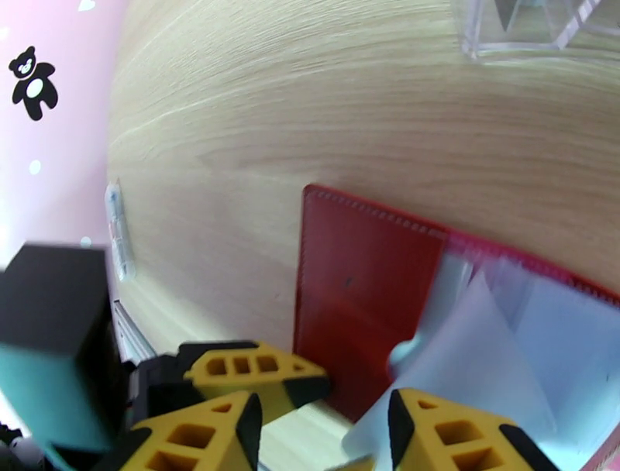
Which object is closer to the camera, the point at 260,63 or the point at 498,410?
the point at 498,410

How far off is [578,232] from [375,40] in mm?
95

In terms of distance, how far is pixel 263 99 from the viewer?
0.483ft

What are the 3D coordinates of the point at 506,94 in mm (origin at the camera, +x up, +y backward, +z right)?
(45, -77, 56)

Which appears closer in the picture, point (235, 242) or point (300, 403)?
point (300, 403)

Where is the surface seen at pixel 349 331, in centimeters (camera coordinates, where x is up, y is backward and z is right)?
(-3.5, -12.9, 1.2)

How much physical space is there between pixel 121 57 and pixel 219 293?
1.305 ft

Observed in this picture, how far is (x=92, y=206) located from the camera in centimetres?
45.1

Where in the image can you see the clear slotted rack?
(535, 30)

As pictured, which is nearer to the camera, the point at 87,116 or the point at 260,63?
the point at 260,63

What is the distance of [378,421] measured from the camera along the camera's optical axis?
11.7 centimetres

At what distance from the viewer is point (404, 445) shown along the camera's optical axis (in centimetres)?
7.1

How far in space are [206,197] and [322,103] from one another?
107 millimetres

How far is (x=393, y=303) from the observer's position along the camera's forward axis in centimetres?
11.1

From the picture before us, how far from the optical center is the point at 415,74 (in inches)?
3.77

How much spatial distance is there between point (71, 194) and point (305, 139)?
50.5cm

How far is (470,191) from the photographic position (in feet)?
0.30

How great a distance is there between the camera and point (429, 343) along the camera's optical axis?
102 millimetres
